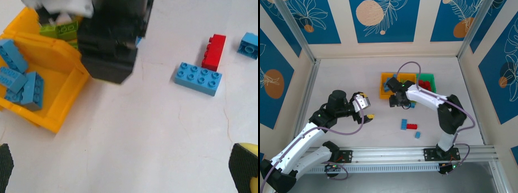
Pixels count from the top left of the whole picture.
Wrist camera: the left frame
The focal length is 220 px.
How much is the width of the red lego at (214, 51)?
roughly 2.3 cm
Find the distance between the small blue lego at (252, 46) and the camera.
The depth is 34.0 cm.
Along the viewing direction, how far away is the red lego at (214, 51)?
Around 34.1 cm.
